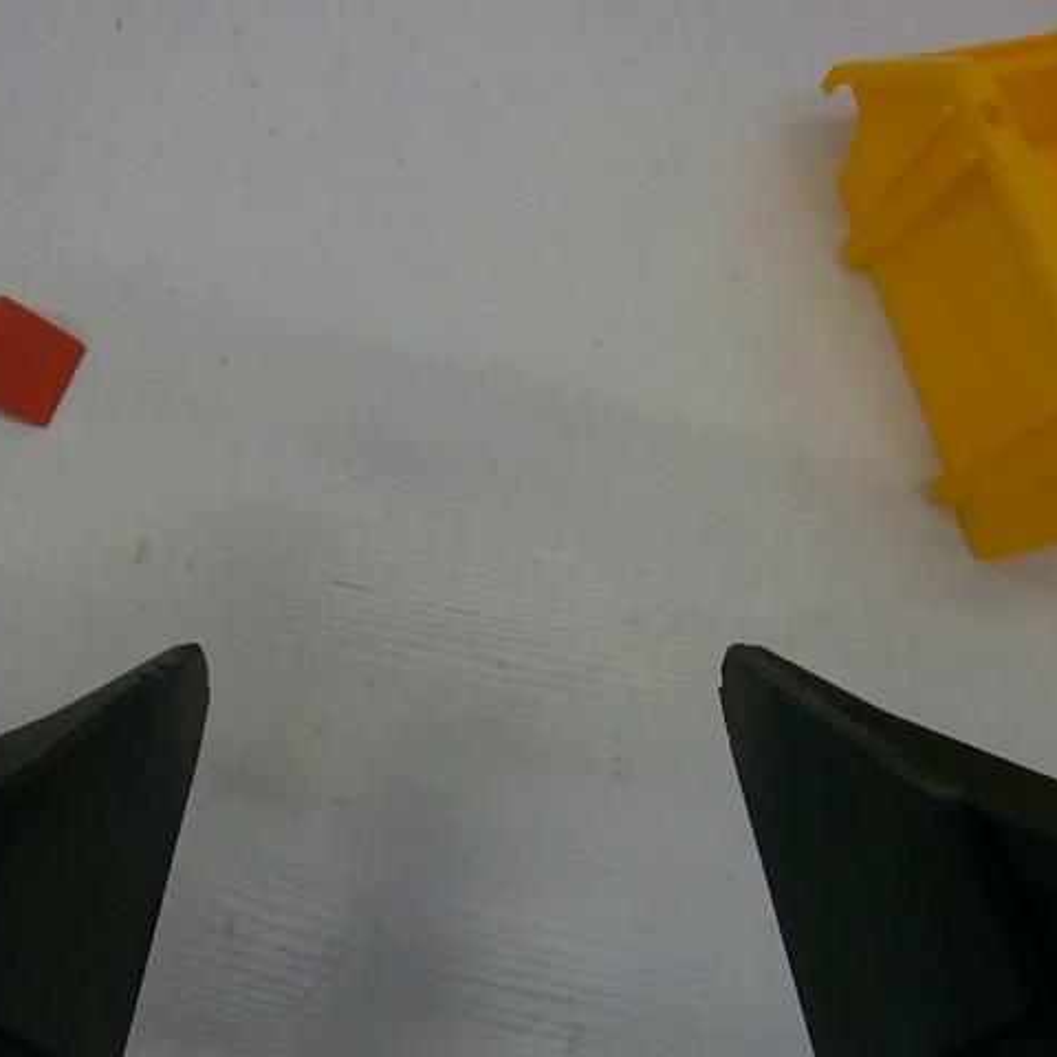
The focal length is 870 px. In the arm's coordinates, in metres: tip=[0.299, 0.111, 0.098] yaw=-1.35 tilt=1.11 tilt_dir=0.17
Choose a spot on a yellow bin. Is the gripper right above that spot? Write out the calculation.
Yellow bin: at (1003, 181)
Going straight down, the gripper lands at: (443, 686)
Offset right in the picture ≈ 0.139 m
Offset up in the picture ≈ 0.123 m
Picture right, in the arm's axes = (cos(yaw), sin(yaw)) = (cos(-1.35), sin(-1.35)) = (0.219, -0.976)
Picture up, in the arm's axes = (-sin(yaw), cos(yaw)) = (0.976, 0.219)
Move = offset right * picture right + offset up * picture up = 0.139 * (0.219, -0.976) + 0.123 * (0.976, 0.219) = (0.150, -0.109) m
Target = tip + move = (0.299, 0.111) + (0.150, -0.109) = (0.449, 0.002) m
Length of the move = sqrt(0.150^2 + (-0.109)^2) = 0.185 m
Lined up (within 0.02 m)? 0.185 >= 0.02, so no
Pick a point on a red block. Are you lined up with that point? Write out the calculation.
Red block: at (9, 362)
Going straight down, the gripper lands at: (443, 686)
Offset right in the picture ≈ -0.126 m
Offset up in the picture ≈ 0.090 m
Picture right, in the arm's axes = (cos(yaw), sin(yaw)) = (cos(-1.35), sin(-1.35)) = (0.219, -0.976)
Picture up, in the arm's axes = (-sin(yaw), cos(yaw)) = (0.976, 0.219)
Move = offset right * picture right + offset up * picture up = -0.126 * (0.219, -0.976) + 0.090 * (0.976, 0.219) = (0.060, 0.143) m
Target = tip + move = (0.299, 0.111) + (0.060, 0.143) = (0.359, 0.254) m
Length of the move = sqrt(0.060^2 + 0.143^2) = 0.155 m
Lined up (within 0.02 m)? 0.155 >= 0.02, so no
